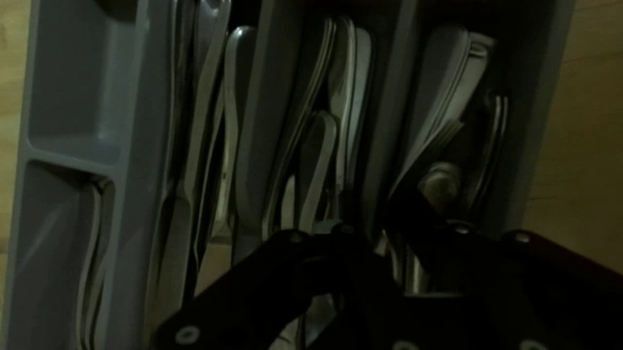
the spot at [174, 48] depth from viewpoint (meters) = 0.19
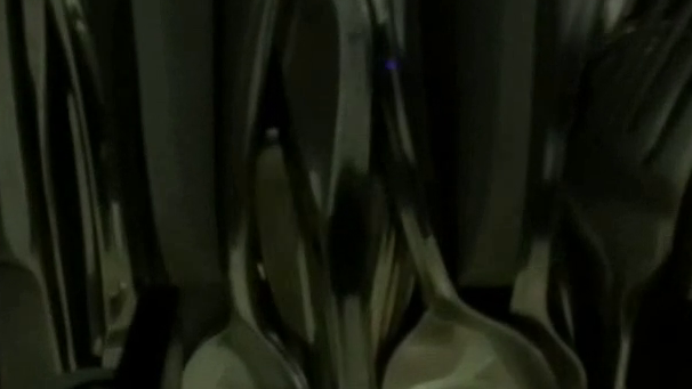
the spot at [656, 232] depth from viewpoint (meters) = 0.17
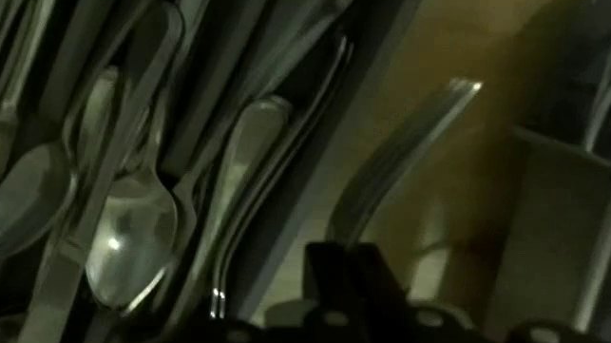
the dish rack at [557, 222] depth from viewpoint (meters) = 0.31
